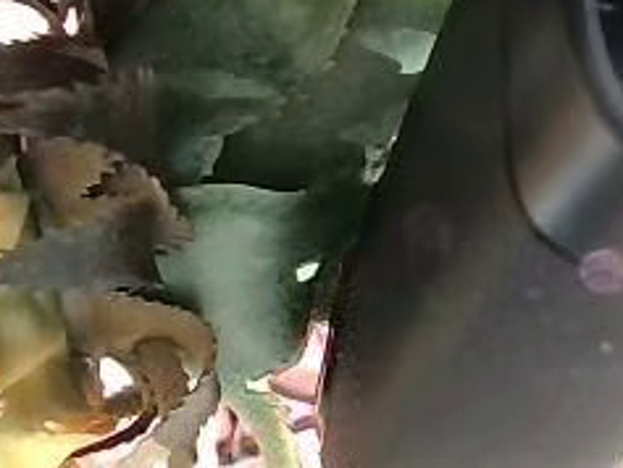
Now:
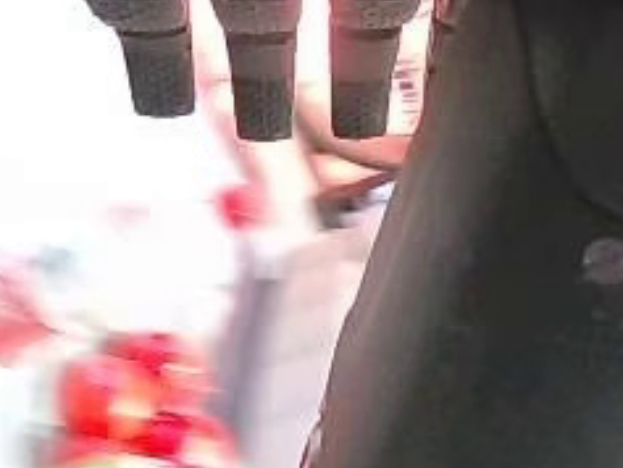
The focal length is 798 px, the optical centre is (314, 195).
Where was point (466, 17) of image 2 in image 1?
on the gripper
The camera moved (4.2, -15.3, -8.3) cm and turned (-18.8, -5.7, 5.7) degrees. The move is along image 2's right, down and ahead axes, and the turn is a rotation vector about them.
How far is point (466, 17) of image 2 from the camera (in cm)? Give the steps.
Same point in image 1: it moves with the camera, so can't triangulate
Depth by eye ≈ 6.4 cm
